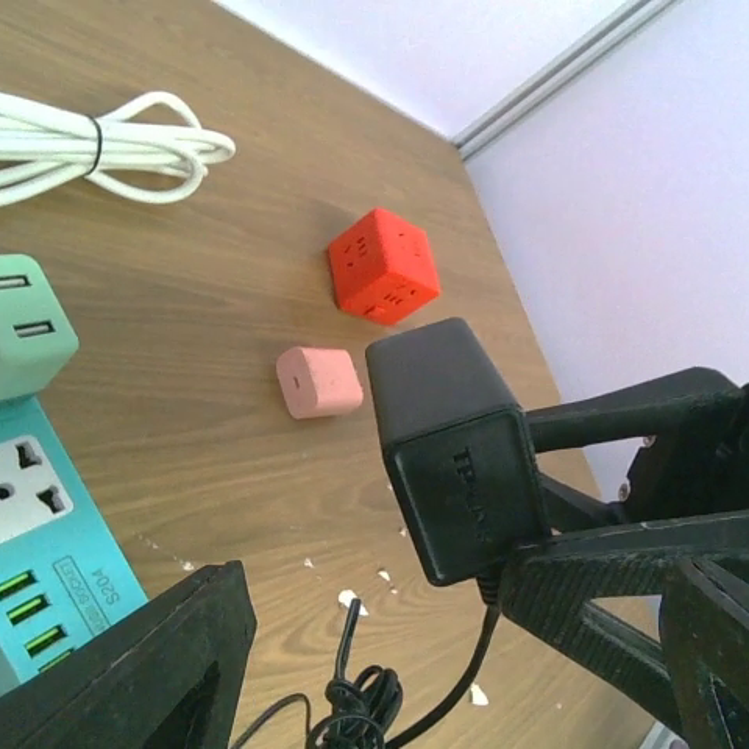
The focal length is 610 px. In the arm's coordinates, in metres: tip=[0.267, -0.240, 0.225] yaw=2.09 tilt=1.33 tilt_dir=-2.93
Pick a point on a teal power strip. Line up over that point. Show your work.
Teal power strip: at (44, 578)
Spot straight below the gripper: left of the image
Offset right in the image ≈ -0.006 m, ignoring height (the point only appears right of the landing spot because of the viewpoint)
Offset up in the image ≈ 0.053 m
Image right, in the arm's axes = (cos(yaw), sin(yaw)) = (cos(2.09), sin(2.09)) = (-0.496, 0.868)
Image up, in the arm's axes = (-sin(yaw), cos(yaw)) = (-0.868, -0.496)
Move = offset right × image right + offset up × image up = -0.006 × (-0.496, 0.868) + 0.053 × (-0.868, -0.496) = (-0.043, -0.031) m
Target = tip + move = (0.267, -0.240) + (-0.043, -0.031) = (0.224, -0.271) m
Length of the move = √((-0.043)² + (-0.031)²) = 0.053 m
Lined up before the move (within 0.02 m)? 0.053 ≥ 0.02, so no
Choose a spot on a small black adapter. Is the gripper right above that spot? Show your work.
Small black adapter: at (450, 420)
Spot straight below the gripper: left of the image
Offset right in the image ≈ -0.010 m, ignoring height (the point only appears right of the landing spot because of the viewpoint)
Offset up in the image ≈ 0.027 m
Image right, in the arm's axes = (cos(yaw), sin(yaw)) = (cos(2.09), sin(2.09)) = (-0.496, 0.868)
Image up, in the arm's axes = (-sin(yaw), cos(yaw)) = (-0.868, -0.496)
Move = offset right × image right + offset up × image up = -0.010 × (-0.496, 0.868) + 0.027 × (-0.868, -0.496) = (-0.018, -0.022) m
Target = tip + move = (0.267, -0.240) + (-0.018, -0.022) = (0.249, -0.262) m
Length of the move = √((-0.018)² + (-0.022)²) = 0.028 m
Lined up (within 0.02 m)? 0.028 ≥ 0.02, so no
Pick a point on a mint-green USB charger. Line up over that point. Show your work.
Mint-green USB charger: at (13, 334)
Spot straight below the gripper: left of the image
Offset right in the image ≈ -0.059 m, ignoring height (the point only appears right of the landing spot because of the viewpoint)
Offset up in the image ≈ 0.105 m
Image right, in the arm's axes = (cos(yaw), sin(yaw)) = (cos(2.09), sin(2.09)) = (-0.496, 0.868)
Image up, in the arm's axes = (-sin(yaw), cos(yaw)) = (-0.868, -0.496)
Move = offset right × image right + offset up × image up = -0.059 × (-0.496, 0.868) + 0.105 × (-0.868, -0.496) = (-0.062, -0.103) m
Target = tip + move = (0.267, -0.240) + (-0.062, -0.103) = (0.205, -0.343) m
Length of the move = √((-0.062)² + (-0.103)²) = 0.120 m
Lined up before the move (within 0.02 m)? 0.120 ≥ 0.02, so no
